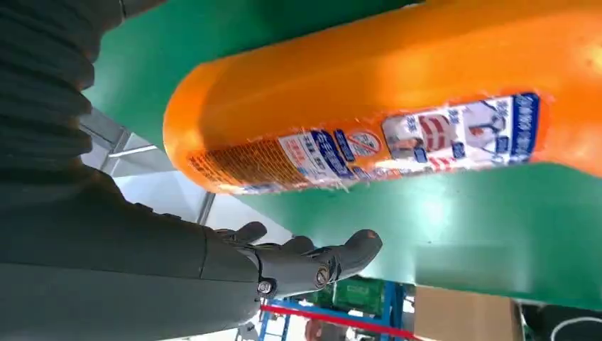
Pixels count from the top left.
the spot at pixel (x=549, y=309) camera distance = 26 inches
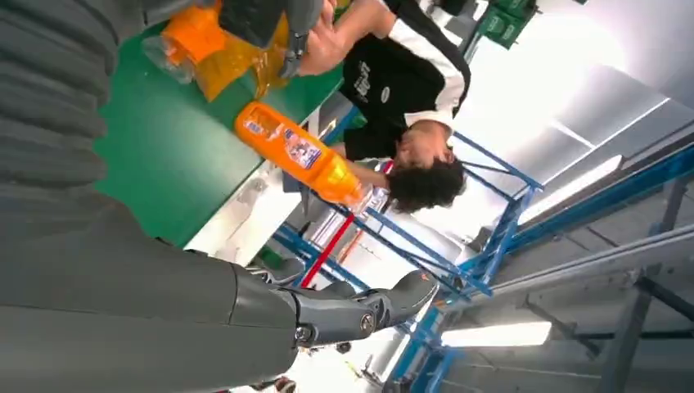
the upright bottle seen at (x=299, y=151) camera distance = 26 inches
